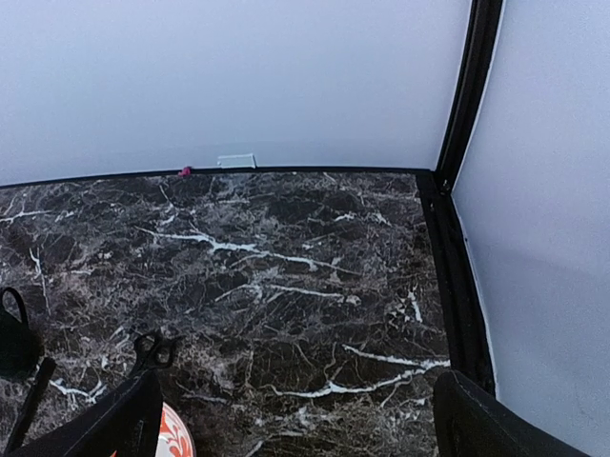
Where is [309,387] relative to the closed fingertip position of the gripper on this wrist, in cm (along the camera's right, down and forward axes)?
(1.3, 10.5, 20.4)

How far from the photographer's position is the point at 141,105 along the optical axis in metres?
0.465

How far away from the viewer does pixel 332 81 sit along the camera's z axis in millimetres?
424

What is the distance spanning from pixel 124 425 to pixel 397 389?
11.15 inches

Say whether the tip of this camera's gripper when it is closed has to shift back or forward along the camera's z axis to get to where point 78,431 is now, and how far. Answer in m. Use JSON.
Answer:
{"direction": "back", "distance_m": 0.040}

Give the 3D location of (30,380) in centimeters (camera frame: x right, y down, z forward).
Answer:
(-34.7, 19.7, 29.6)

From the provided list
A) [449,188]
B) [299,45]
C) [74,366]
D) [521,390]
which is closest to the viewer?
[521,390]

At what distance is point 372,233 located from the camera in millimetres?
415

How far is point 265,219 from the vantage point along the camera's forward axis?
44.5 centimetres

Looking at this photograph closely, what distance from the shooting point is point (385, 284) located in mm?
367

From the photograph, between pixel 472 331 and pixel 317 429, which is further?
pixel 472 331

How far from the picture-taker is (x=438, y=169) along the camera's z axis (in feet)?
1.665

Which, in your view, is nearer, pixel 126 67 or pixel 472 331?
pixel 472 331

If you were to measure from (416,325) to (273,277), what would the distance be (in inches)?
6.88

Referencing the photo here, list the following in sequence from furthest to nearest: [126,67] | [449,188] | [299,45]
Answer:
[449,188] > [126,67] > [299,45]

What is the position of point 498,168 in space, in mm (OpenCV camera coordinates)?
(262, -79, 361)

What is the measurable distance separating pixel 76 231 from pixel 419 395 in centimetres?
54.2

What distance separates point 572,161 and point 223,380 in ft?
1.308

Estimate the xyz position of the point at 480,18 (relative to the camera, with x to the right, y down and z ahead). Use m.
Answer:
(0.232, -0.265, 0.306)

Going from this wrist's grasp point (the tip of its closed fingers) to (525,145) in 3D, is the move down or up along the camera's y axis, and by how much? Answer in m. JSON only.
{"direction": "up", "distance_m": 0.146}

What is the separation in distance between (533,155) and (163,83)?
0.503m

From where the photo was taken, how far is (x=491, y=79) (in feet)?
1.167

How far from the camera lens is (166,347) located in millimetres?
331

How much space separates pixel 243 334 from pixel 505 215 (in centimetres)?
34.0

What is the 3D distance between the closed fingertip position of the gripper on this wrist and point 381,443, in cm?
23.3

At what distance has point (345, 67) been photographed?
15.95 inches

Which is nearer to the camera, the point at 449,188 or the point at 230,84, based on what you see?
the point at 230,84
